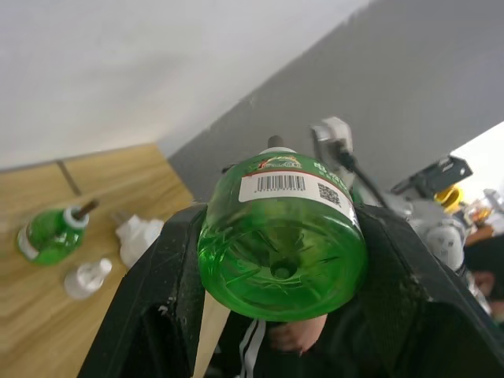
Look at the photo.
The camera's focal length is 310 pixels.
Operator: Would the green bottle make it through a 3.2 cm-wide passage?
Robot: no
